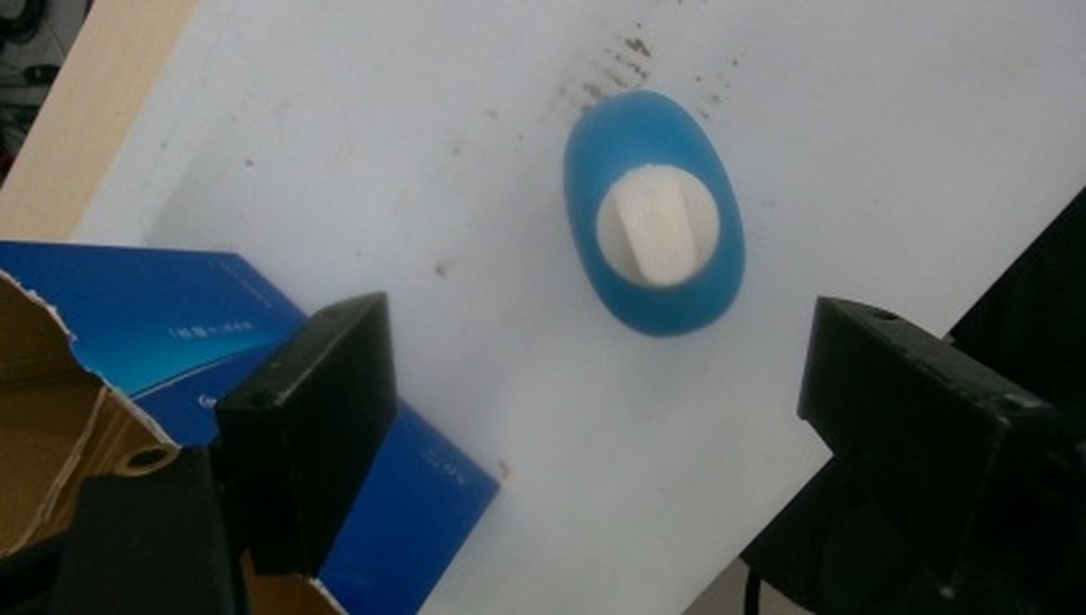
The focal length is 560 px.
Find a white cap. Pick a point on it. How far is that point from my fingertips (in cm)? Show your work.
Where the fingertips would meet: at (590, 344), depth ≈ 11.4 cm
White cap: at (656, 224), depth ≈ 14.3 cm
Forward = object depth − fingertip depth = 14.3 − 11.4 = 2.9 cm
Right of the fingertips ≈ 2.0 cm
Down from the fingertips ≈ -2.9 cm
Total distance = √(forward² + right² + down²) = √(2.9² + 2.0² + (-2.9)²) = 4.6 cm
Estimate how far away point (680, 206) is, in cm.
14.3
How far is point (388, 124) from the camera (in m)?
0.36
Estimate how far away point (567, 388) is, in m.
0.35
